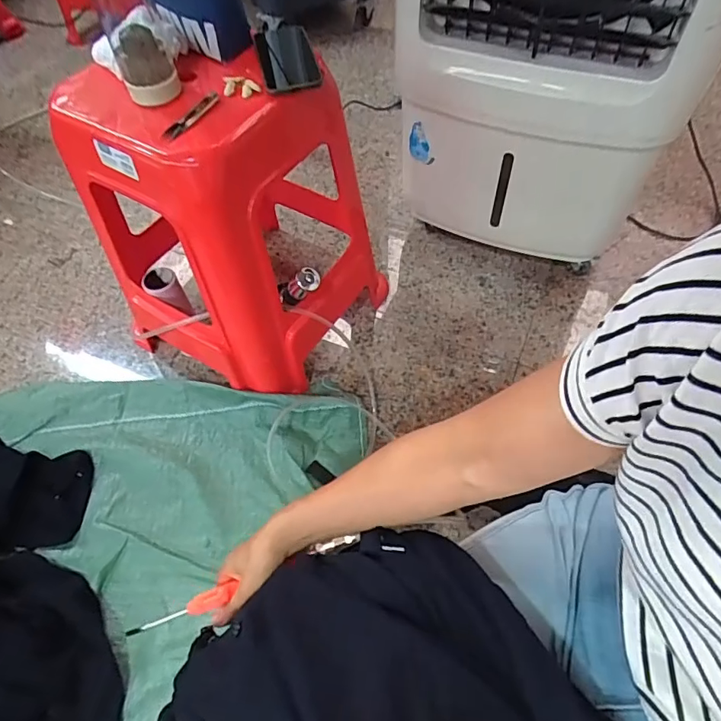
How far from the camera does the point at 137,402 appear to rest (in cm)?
95.1

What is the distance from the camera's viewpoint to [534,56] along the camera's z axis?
0.758m

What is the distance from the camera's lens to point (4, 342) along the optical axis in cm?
105.9

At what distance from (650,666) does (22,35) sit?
238.2 cm

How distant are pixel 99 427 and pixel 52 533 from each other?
0.195 metres

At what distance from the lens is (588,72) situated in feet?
2.421

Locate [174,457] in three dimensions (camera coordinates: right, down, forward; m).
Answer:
(-0.336, 0.175, 0.900)

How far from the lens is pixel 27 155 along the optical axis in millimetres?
1405

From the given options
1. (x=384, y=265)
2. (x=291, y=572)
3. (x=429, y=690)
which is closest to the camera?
(x=429, y=690)

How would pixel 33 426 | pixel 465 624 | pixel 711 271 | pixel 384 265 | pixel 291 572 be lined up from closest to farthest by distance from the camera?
pixel 711 271, pixel 465 624, pixel 291 572, pixel 33 426, pixel 384 265

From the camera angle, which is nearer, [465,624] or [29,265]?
[465,624]

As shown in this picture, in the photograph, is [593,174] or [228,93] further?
[593,174]

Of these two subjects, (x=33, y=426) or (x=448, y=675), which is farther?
(x=33, y=426)

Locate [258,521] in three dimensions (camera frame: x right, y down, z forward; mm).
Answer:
(-171, 272, 839)

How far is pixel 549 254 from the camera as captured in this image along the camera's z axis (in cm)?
106.3

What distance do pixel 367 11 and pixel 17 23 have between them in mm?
1198

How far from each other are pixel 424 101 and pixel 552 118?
0.709 ft

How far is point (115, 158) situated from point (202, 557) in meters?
0.603

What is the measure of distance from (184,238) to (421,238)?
64.2cm

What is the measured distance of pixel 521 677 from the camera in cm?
33.6

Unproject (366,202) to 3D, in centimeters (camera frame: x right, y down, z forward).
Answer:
(1.4, -39.5, 124.6)

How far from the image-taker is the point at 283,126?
0.825m

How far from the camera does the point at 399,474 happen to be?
1.374ft
